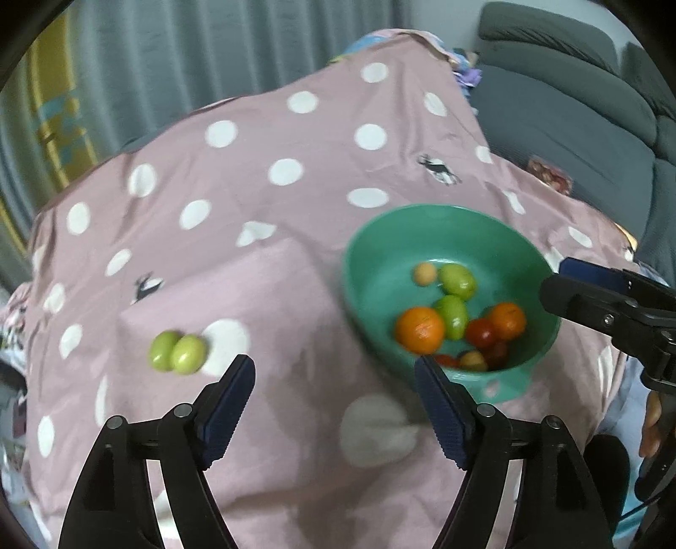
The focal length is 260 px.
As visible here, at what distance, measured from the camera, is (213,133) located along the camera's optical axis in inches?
17.71

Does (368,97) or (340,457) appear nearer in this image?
(340,457)

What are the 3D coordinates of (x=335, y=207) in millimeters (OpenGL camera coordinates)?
(-1, 133, -415)

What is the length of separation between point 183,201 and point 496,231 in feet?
1.789

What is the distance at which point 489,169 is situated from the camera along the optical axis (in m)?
0.502

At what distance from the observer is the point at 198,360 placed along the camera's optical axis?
0.778 feet

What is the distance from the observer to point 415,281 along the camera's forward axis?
291 mm

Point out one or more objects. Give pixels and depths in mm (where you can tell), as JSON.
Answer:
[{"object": "grey sofa", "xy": [571, 106]}, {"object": "green bowl", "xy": [368, 262], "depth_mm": 264}, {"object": "cloth", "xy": [262, 178], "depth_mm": 480}]

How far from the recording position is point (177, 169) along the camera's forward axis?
1.434 feet

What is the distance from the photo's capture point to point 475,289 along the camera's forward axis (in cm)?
25.3

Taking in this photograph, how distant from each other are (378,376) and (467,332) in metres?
0.094

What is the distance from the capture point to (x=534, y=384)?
18.8 centimetres

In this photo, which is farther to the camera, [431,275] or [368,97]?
[368,97]

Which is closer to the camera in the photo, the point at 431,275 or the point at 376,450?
the point at 376,450

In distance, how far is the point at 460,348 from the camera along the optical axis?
0.748ft

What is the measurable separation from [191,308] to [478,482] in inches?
12.83

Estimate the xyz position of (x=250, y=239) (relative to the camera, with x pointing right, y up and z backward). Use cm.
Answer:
(-12.1, 6.9, -35.2)
